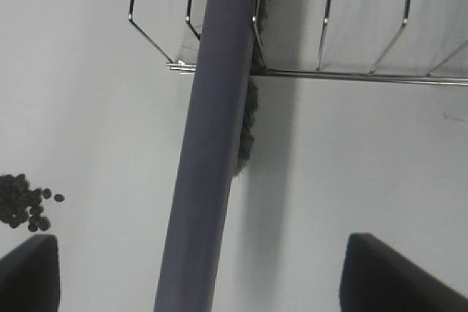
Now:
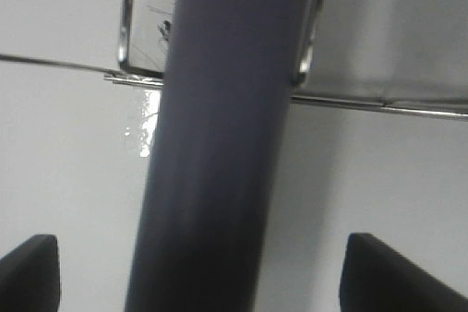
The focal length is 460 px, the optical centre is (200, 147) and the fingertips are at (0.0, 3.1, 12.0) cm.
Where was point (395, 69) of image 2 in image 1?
[324, 55]
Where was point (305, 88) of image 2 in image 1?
[273, 67]
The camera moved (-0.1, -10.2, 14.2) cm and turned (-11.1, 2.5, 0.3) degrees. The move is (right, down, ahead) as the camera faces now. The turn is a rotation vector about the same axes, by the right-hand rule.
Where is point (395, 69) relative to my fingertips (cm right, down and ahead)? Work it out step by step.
In image 1: (324, 55)
Lens distortion: small
Corrected for the turn = (324, 55) rotated by (11.1, -2.5, -0.3) degrees = (309, -42)
Disparity in y = -42 - 69 = -111 px
Pixels from centre = -42 - 147 = -189 px
Depth = (focal length * move down - pixels from centre * move ahead) / disparity = (460 * (-10.2) - (-189) * 14.2) / (-111) = (-4692 - (-2683.8)) / (-111) = -2008.2 / (-111) = 18.1 cm
Right of the camera = (x - centre x) * depth / focal length = (395 - 200) * 18.1 / 460 = 7.7 cm
Down from the camera = (y - centre y) * depth / focal length = (69 - 147) * 18.1 / 460 = -3.1 cm
From the fingertips = (right, down, depth) - fingertips = (7.7, -3.1, 18.1) - (0.0, 3.1, 12.0) = (7.7, -6.2, 6.1) cm
Between the fingers? no
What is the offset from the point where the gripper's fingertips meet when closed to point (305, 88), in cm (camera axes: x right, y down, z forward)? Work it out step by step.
In image 1: (273, 67)
Lens distortion: small
Corrected for the turn = (273, 67) rotated by (11.1, -2.5, -0.3) degrees = (255, -29)
Disparity in y = -29 - 88 = -117 px
Pixels from centre = -29 - 147 = -176 px
Depth = (focal length * move down - pixels from centre * move ahead) / disparity = (460 * (-10.2) - (-176) * 14.2) / (-117) = (-4692 - (-2499.2)) / (-117) = -2192.8 / (-117) = 18.7 cm
Right of the camera = (x - centre x) * depth / focal length = (305 - 200) * 18.7 / 460 = 4.3 cm
Down from the camera = (y - centre y) * depth / focal length = (88 - 147) * 18.7 / 460 = -2.4 cm
From the fingertips = (right, down, depth) - fingertips = (4.3, -2.4, 18.7) - (0.0, 3.1, 12.0) = (4.3, -5.5, 6.7) cm
Between the fingers? no
